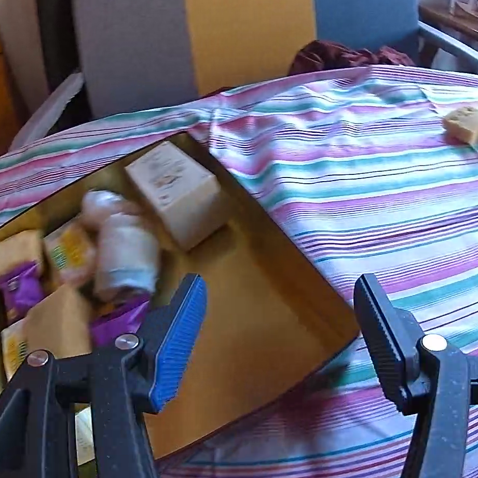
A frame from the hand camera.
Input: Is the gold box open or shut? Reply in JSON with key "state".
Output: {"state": "open"}
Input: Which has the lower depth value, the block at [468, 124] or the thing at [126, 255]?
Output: The thing at [126, 255]
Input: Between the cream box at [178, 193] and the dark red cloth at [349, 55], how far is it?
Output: 575 mm
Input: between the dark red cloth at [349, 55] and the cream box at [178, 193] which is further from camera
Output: The dark red cloth
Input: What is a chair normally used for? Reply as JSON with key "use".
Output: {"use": "sitting on"}
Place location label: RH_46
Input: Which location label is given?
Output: The location label given is RH_46.
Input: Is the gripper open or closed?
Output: The gripper is open.
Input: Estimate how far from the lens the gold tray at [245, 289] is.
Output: 242 mm
